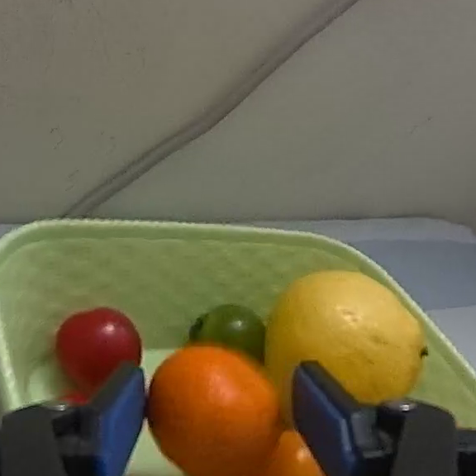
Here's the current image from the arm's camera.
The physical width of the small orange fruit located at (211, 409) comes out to 30 millimetres.
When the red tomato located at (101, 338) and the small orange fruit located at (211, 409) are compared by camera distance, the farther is the red tomato.
